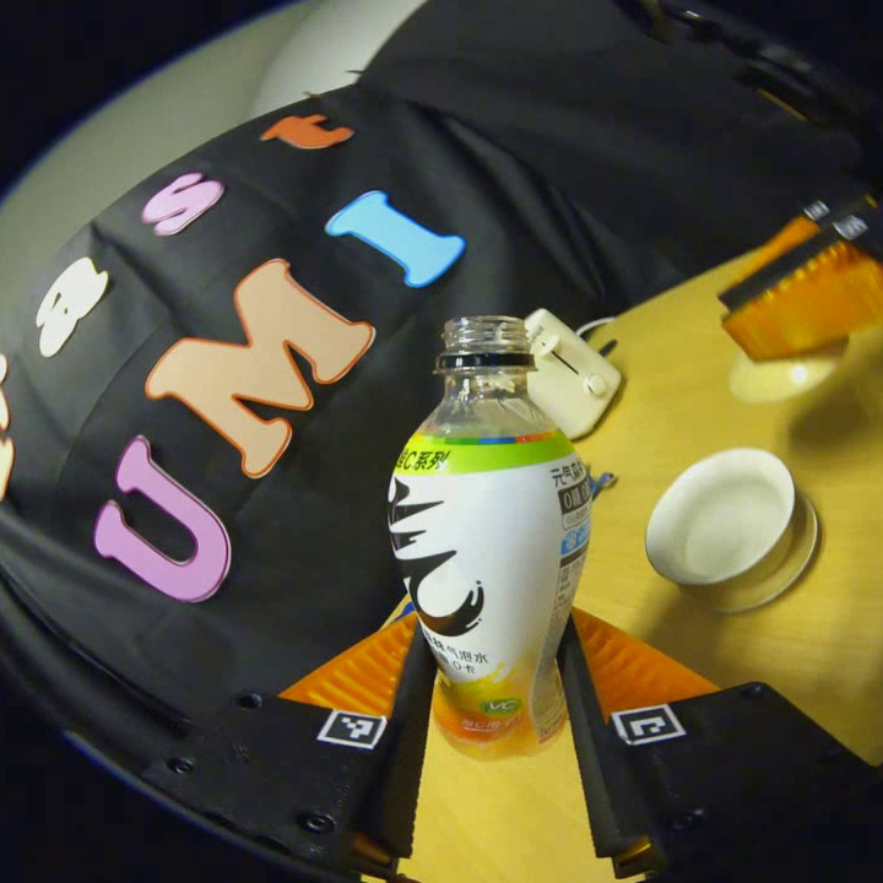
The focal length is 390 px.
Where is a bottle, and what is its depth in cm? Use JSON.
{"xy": [488, 492], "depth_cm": 8.8}
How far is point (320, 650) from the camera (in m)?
0.585
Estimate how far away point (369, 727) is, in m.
0.059
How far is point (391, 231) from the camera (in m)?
0.679
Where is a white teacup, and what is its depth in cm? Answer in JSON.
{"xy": [718, 535], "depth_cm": 19.8}
